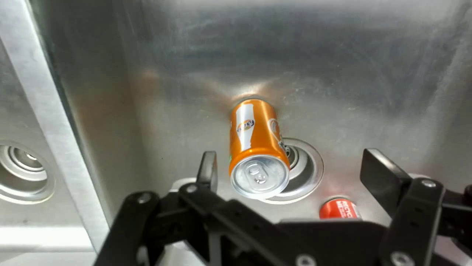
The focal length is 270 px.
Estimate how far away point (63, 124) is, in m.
0.188
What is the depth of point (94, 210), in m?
0.234
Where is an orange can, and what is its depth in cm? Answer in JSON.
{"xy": [257, 142], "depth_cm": 24.4}
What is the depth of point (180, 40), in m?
0.275
